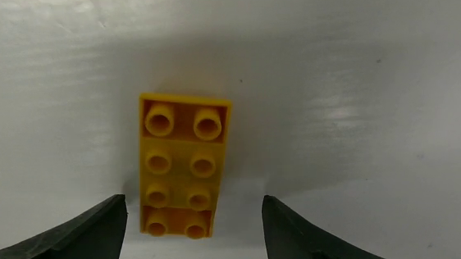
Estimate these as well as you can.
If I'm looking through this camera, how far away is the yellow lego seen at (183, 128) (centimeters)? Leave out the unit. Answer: 11.4
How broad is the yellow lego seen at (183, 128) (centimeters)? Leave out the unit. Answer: 3.0
